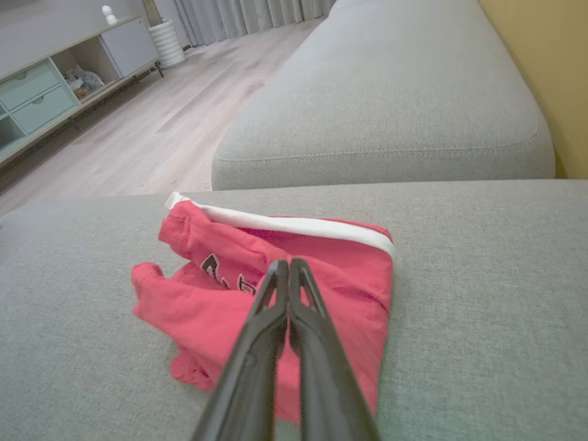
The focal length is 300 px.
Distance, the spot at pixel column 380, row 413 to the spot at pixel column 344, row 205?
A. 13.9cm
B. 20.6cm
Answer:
B
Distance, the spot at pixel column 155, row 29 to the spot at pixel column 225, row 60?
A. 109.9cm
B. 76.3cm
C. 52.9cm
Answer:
B
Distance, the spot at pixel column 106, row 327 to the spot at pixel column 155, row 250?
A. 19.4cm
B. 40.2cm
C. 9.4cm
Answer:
C
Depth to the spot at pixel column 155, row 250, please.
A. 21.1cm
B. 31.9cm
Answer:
B
